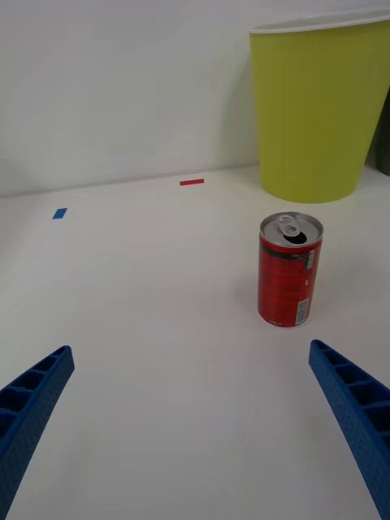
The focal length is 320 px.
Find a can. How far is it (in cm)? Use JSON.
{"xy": [291, 270], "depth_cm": 26.6}
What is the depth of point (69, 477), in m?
0.220
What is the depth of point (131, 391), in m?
0.269
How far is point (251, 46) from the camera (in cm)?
42.3
